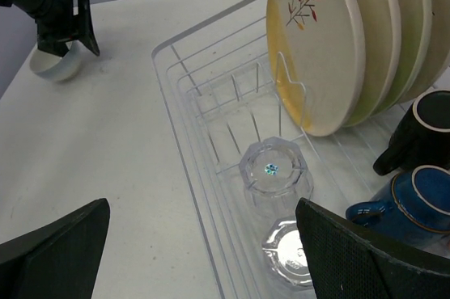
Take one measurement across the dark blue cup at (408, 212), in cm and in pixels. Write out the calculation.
Physical span ≈ 6.6 cm
Opposite edges: (391, 179), (426, 246)
Span in the image = √((426 − 391)² + (246 − 179)²) = 76 px
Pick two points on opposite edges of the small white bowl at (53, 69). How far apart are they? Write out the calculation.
Physical span ≈ 11.7 cm
Opposite edges: (30, 67), (81, 58)
Span in the image = √((81 − 30)² + (67 − 58)²) = 52 px
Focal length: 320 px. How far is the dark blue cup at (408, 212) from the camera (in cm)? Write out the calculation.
Depth = focal length × physical span / span in the image = 320 × 6.6 / 76 = 27.8 cm
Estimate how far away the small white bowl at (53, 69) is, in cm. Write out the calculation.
Depth = focal length × physical span / span in the image = 320 × 11.7 / 52 = 72.0 cm
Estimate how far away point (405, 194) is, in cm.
28.0
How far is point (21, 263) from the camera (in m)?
0.079
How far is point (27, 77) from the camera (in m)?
0.802
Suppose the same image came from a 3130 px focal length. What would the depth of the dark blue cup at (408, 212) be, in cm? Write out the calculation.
Depth = focal length × physical span / span in the image = 3130 × 6.6 / 76 = 271.8 cm
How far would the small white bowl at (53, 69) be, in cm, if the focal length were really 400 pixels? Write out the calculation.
Depth = focal length × physical span / span in the image = 400 × 11.7 / 52 = 90.0 cm
